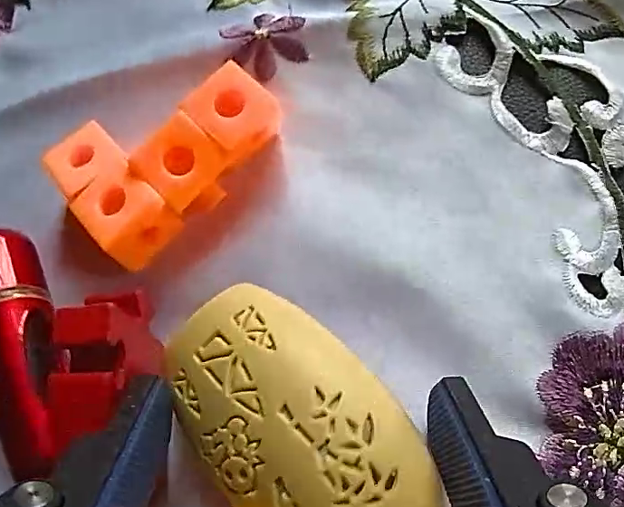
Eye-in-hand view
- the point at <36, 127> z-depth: 17 cm
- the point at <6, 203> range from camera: 16 cm
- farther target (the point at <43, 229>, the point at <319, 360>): the point at <43, 229>
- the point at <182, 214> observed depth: 14 cm
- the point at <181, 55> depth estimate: 17 cm
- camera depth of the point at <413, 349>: 13 cm
